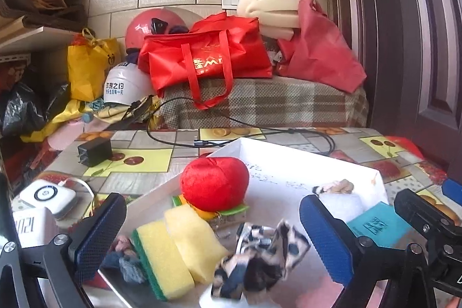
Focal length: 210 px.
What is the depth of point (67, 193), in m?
0.239
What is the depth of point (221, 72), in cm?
56.5
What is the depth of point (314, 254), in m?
0.170
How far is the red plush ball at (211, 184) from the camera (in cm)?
19.8
